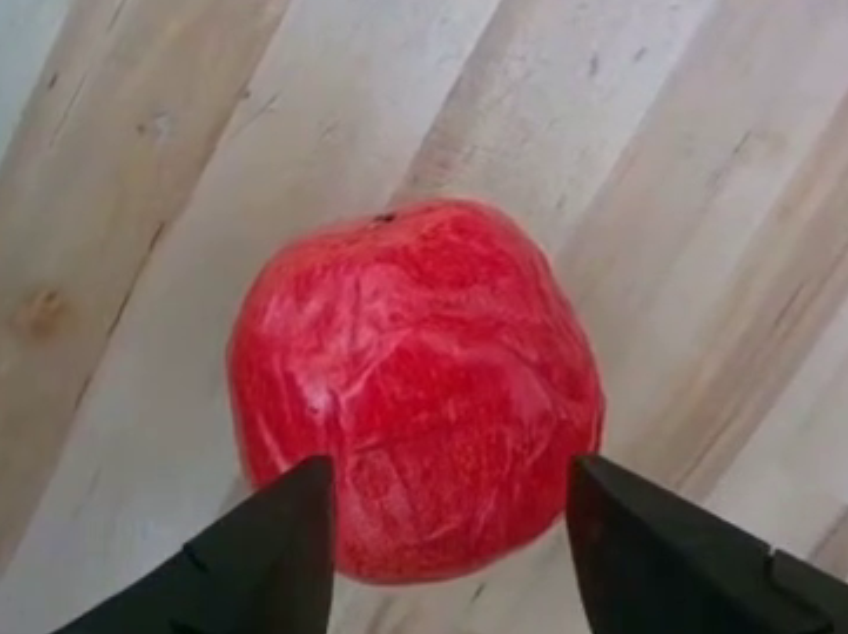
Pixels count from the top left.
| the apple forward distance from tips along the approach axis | 2 cm. |
